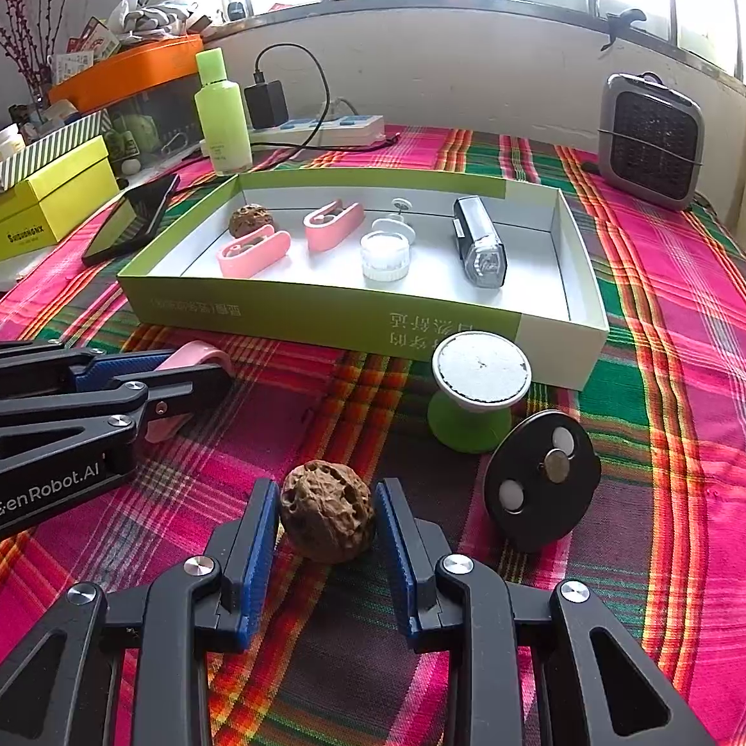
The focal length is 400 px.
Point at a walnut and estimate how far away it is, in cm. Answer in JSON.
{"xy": [327, 515], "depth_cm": 10.4}
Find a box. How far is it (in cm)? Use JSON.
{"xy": [313, 298], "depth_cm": 16.0}
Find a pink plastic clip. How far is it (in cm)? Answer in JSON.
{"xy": [331, 223], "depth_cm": 22.5}
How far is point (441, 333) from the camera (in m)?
0.150
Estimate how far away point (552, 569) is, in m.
0.103
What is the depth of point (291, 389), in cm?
16.9
